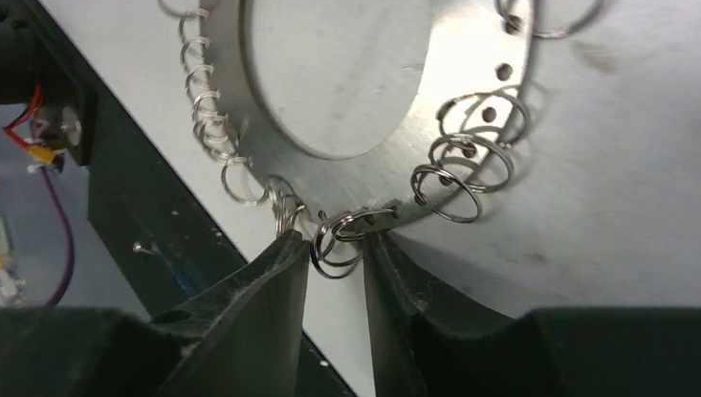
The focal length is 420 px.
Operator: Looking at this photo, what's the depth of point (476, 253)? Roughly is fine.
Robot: 0.13 meters.
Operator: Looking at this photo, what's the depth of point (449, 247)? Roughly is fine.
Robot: 0.13 meters.
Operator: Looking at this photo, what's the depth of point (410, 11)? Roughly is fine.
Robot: 0.12 meters.
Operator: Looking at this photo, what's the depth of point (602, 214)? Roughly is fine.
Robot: 0.10 meters.
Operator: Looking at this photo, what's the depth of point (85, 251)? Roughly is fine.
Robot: 0.38 meters.
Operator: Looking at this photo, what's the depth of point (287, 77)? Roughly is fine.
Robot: 0.16 meters.
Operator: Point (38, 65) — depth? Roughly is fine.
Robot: 0.31 meters.
